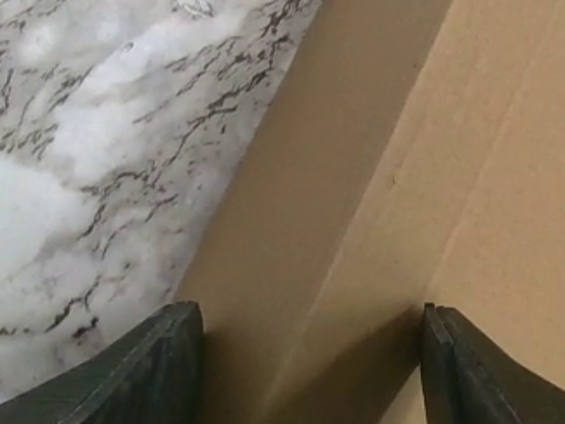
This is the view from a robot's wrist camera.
Prompt: How far does the spot at pixel <518, 294> lie from the point of view of this shot in cm?
Response: 16.3 cm

Prompt: camera to the spot at pixel <35, 315> distance pls
Answer in cm.
Response: 16.0 cm

Prompt: If you stretched a string from the spot at pixel <518, 294> straight to the spot at pixel <193, 165>, how long would it be in cm?
Response: 8.8 cm

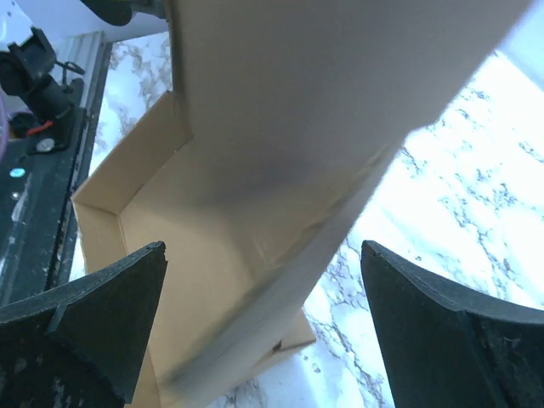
Prompt: How far does the spot at pixel <332, 367> lie from the point of view of this shot in cm?
Response: 32.4 cm

Prompt: camera to the spot at pixel <99, 57> distance pls
Answer in cm.
Response: 71.1 cm

Prompt: If you stretched a string from the spot at pixel <31, 95> straight to the spot at pixel <99, 57>, how long would it be in cm?
Response: 22.5 cm

